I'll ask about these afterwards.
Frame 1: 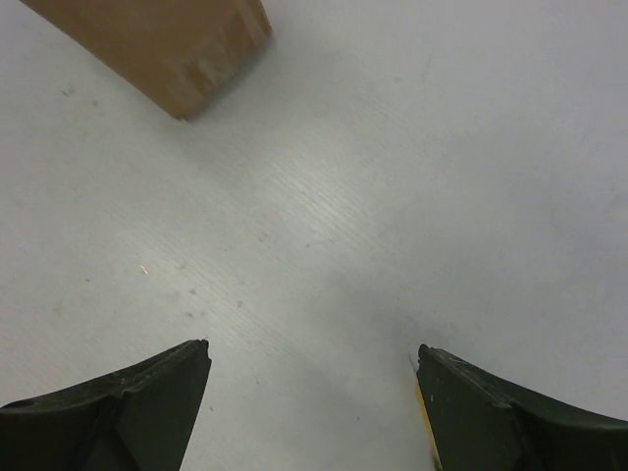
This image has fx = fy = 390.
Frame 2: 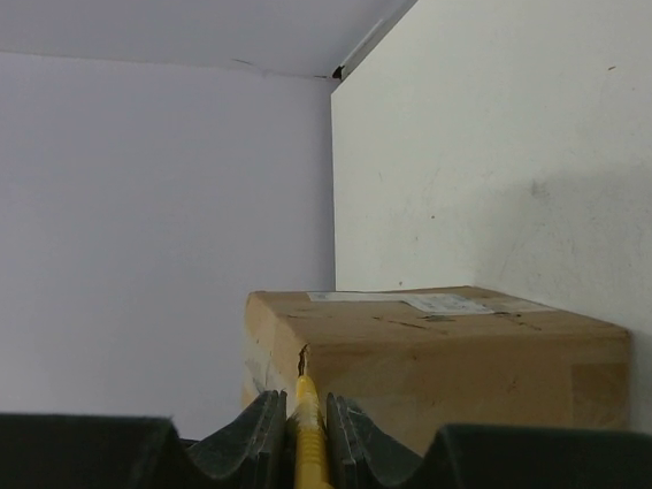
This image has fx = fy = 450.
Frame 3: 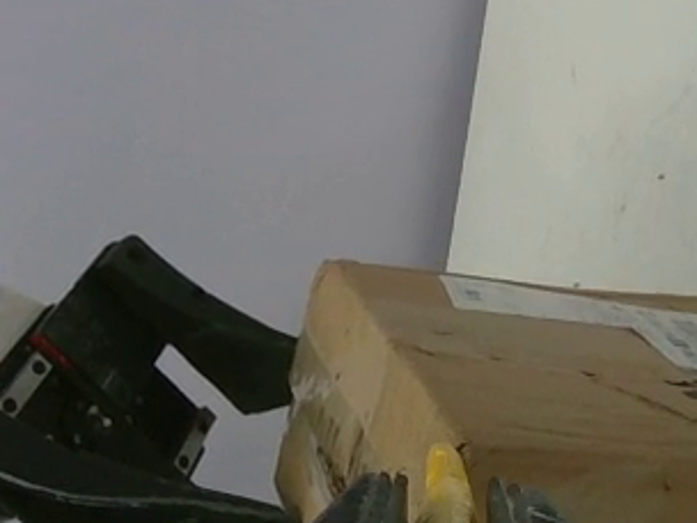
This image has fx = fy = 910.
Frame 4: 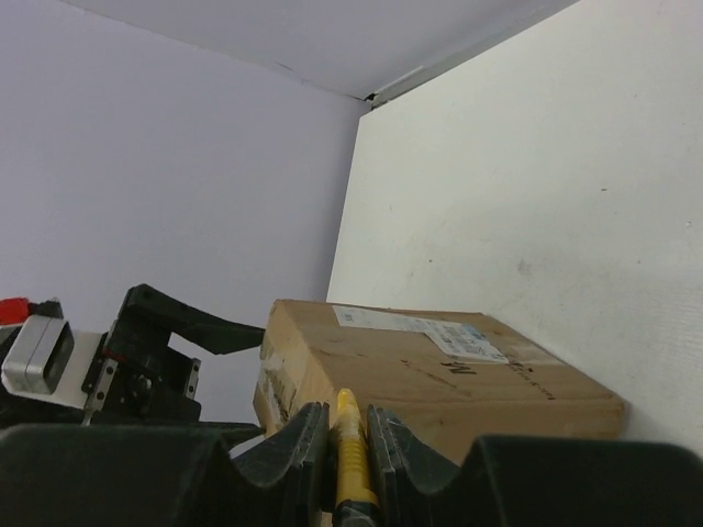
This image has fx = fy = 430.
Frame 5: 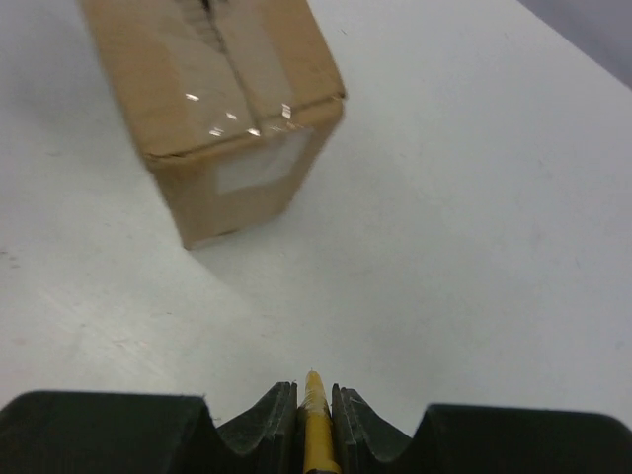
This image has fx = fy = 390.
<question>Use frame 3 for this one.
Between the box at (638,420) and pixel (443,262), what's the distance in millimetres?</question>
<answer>Around 604 mm.</answer>
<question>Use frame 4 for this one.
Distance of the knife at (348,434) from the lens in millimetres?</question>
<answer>Around 112 mm.</answer>
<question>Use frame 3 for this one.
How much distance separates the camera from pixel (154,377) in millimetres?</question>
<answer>Around 415 mm.</answer>
